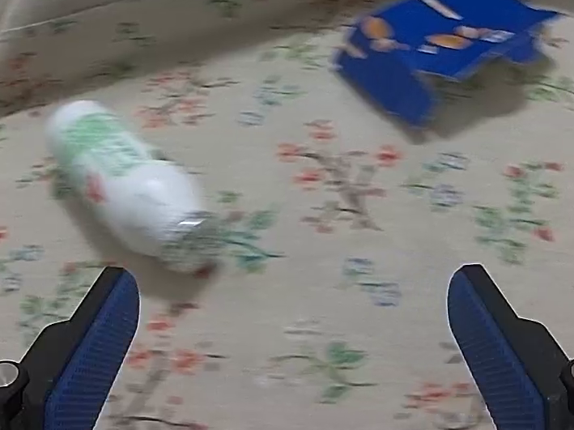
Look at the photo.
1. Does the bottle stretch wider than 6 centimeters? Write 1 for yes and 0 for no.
0
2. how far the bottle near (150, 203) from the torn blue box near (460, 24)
Around 17.2 centimeters.
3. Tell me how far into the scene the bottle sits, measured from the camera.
Around 18.4 centimeters.
